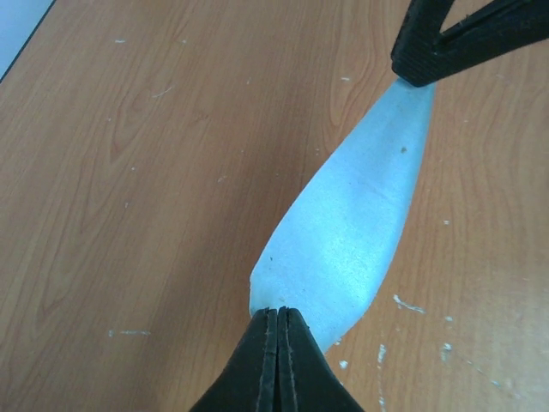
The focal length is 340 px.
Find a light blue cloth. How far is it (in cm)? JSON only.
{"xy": [322, 265], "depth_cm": 13.1}
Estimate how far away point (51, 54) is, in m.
0.387
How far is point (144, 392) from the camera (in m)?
0.224
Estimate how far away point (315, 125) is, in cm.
28.2
